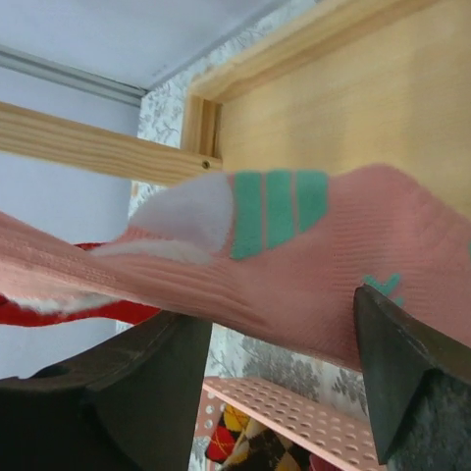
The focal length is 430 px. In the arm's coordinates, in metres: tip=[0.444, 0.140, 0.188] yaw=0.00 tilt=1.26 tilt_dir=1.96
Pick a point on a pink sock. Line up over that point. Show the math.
Pink sock: at (248, 250)
Spot straight below the gripper: (283, 292)
Offset right in the image ≈ 0.005 m, ignoring height (the point only appears left of the landing spot because of the viewpoint)
Offset up in the image ≈ 0.012 m
Image right, in the arm's axes = (cos(yaw), sin(yaw)) = (cos(0.00), sin(0.00)) = (1.000, 0.000)
Image up, in the arm's axes = (-sin(yaw), cos(yaw)) = (0.000, 1.000)
Move = offset right × image right + offset up × image up = 0.005 × (1.000, 0.000) + 0.012 × (0.000, 1.000) = (0.005, 0.012) m
New position = tip + move = (0.444, 0.140) + (0.005, 0.012) = (0.449, 0.152) m
Distance to move = √(0.005² + 0.012²) = 0.013 m
Lined up before the move (within 0.02 m)? 0.013 < 0.02, so yes
